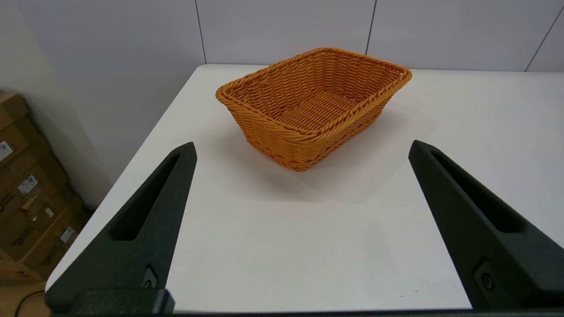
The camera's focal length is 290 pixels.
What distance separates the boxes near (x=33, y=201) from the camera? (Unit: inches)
about 35.4 inches
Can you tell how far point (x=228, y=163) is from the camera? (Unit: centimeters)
about 42.5 centimeters
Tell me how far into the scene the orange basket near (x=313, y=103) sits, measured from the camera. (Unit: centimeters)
about 56.7 centimeters
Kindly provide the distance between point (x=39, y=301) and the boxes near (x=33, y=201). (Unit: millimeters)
about 312 millimeters
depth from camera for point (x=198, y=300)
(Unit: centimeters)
about 27.0 centimeters
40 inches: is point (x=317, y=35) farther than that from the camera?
no
